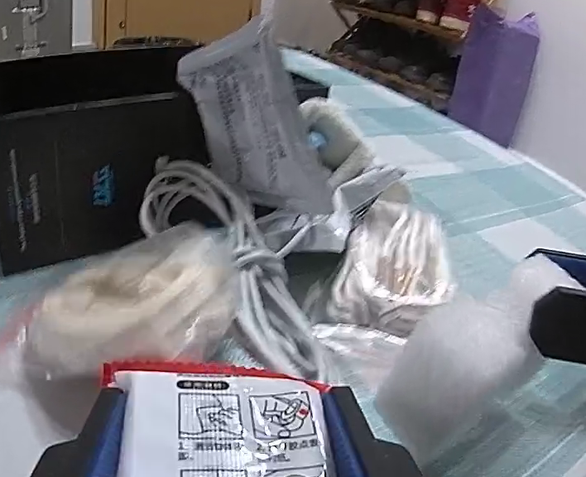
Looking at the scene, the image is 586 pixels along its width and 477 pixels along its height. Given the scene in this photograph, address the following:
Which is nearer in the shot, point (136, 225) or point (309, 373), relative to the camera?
point (309, 373)

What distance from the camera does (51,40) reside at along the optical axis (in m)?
1.705

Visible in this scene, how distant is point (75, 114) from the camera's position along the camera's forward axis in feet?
0.614

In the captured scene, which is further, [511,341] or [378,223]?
[378,223]

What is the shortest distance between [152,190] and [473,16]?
57.33 inches

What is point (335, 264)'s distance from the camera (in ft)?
0.726

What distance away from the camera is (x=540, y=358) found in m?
0.124

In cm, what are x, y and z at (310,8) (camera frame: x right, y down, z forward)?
(11.6, -116.8, 240.7)

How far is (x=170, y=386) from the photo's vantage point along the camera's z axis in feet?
0.366

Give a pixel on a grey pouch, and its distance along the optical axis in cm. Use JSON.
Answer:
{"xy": [255, 123], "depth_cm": 20.2}

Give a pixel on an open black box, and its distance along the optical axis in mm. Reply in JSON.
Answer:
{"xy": [83, 182], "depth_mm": 204}

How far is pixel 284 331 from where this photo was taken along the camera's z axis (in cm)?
17.9

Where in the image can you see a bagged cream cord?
(122, 305)

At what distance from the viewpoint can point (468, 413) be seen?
0.358 ft

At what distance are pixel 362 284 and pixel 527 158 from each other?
163.1 centimetres

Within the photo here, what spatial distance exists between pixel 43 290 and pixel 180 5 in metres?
2.582

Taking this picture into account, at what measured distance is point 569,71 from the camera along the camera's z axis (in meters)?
1.393

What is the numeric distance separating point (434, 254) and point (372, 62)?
169.4 centimetres

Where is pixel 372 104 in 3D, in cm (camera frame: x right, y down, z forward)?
(8.8, -14.4, 53.2)

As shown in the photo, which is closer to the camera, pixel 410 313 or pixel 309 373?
pixel 309 373
